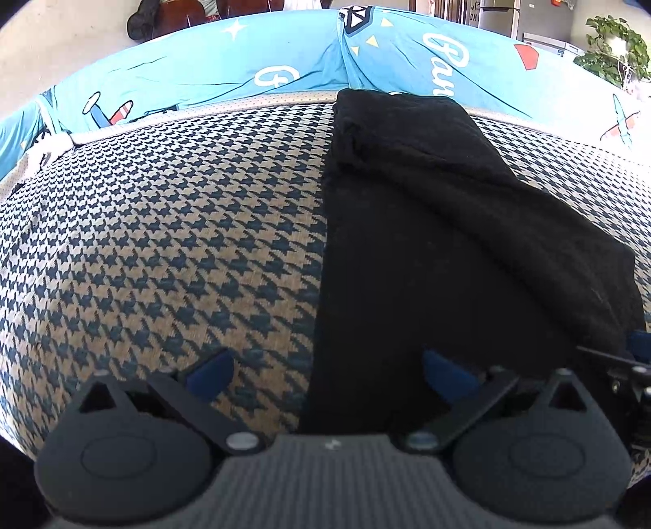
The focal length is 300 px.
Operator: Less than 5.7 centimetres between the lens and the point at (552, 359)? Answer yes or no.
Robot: No
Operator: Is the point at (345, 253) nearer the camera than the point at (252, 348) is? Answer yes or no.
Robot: No
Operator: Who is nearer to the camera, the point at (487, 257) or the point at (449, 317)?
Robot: The point at (449, 317)
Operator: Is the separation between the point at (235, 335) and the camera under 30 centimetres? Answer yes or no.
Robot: Yes
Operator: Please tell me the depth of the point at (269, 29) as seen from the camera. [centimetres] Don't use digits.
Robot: Thirty-seven centimetres
